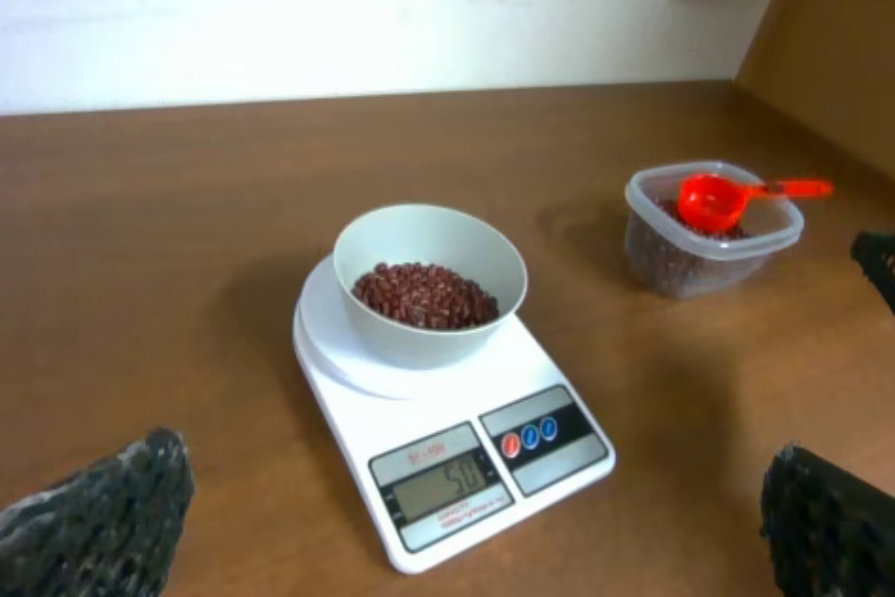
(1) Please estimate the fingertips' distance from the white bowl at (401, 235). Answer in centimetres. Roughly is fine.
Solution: The gap is 34 cm.
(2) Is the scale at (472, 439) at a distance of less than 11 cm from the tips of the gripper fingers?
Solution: No
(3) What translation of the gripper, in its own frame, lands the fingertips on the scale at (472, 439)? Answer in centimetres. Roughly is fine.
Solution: It's 1 cm left, 18 cm down and 21 cm forward in the gripper's frame.
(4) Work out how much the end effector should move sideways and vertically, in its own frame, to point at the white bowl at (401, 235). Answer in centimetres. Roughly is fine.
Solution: Shift 6 cm left and 10 cm down.
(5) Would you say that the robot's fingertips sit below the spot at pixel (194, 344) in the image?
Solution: Yes.
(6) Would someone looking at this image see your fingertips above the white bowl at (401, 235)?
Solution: No.
